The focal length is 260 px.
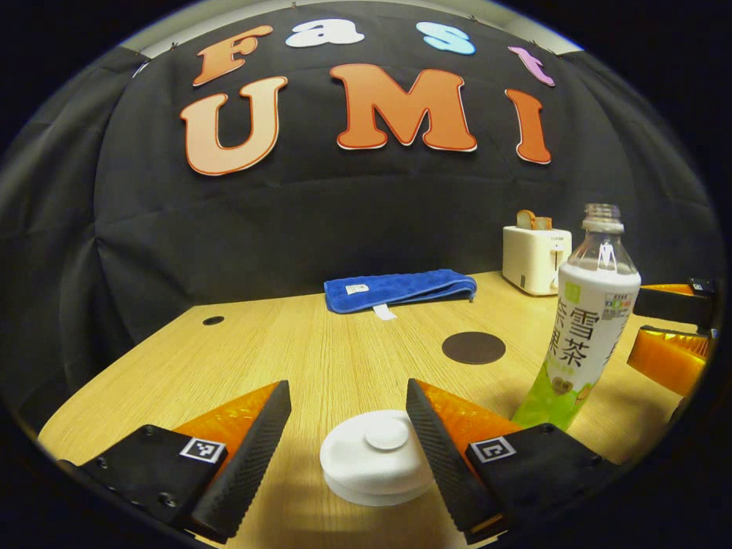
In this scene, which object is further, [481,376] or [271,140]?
[271,140]

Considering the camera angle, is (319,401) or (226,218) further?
(226,218)

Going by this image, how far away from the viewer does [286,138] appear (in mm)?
506

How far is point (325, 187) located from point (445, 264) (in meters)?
0.378

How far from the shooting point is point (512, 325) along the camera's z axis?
1.231ft

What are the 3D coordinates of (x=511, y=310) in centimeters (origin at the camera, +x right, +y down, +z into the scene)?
(28.8, 7.7, 43.3)

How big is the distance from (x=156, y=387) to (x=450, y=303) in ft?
1.904

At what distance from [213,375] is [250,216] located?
436 millimetres

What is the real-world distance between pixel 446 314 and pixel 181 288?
27.38 inches

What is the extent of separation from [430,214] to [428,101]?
34.7 centimetres

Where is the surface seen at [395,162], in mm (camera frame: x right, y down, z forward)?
(75, -302, 543)

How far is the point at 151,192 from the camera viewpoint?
1.510 ft

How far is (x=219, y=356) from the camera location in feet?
1.176

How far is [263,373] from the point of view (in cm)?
31.5

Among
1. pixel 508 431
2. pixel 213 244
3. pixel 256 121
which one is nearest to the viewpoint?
pixel 508 431

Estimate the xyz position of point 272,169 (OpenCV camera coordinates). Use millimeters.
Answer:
(-221, -292, 531)

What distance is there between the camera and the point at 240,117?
1.519 feet

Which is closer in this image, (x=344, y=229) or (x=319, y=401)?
(x=319, y=401)

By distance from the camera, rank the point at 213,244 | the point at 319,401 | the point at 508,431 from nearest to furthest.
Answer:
the point at 508,431 → the point at 319,401 → the point at 213,244

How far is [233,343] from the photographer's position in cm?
41.0

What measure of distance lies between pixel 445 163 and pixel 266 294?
1.999ft

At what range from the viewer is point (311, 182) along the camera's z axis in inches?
21.78

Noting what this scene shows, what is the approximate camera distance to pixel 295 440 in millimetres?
192
